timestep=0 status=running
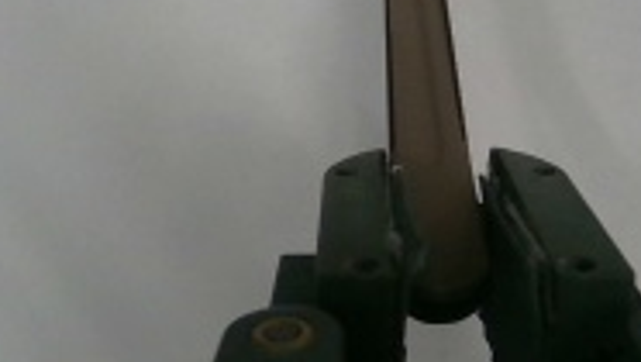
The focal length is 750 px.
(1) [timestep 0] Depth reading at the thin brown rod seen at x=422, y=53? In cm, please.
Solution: 10.9 centimeters
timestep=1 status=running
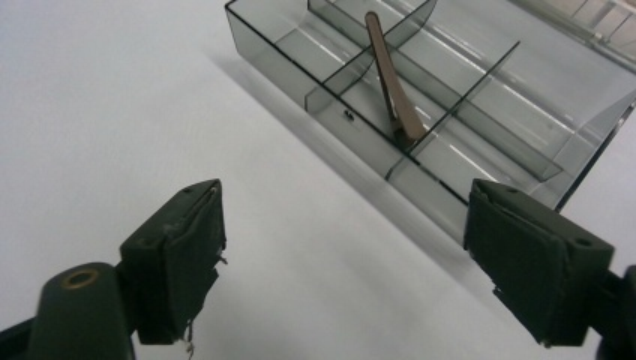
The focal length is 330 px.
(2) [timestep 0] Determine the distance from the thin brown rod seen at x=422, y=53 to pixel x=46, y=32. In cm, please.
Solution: 9.1 centimeters
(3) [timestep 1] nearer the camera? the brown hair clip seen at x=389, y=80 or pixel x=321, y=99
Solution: pixel x=321, y=99
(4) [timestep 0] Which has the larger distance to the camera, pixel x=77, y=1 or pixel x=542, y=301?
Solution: pixel x=77, y=1
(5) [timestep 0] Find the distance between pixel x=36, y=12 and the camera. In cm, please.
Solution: 16.3 centimeters
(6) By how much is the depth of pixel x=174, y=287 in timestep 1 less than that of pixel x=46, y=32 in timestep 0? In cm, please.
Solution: 9.6 centimeters
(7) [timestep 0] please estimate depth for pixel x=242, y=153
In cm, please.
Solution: 15.6 centimeters
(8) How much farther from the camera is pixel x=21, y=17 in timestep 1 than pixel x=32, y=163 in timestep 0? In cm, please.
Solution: 5.8 centimeters
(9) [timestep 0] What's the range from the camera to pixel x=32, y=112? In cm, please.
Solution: 16.2 centimeters
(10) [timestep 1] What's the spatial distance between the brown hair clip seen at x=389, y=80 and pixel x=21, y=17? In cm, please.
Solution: 24.9 centimeters
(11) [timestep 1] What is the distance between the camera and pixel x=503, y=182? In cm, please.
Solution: 18.0 centimeters
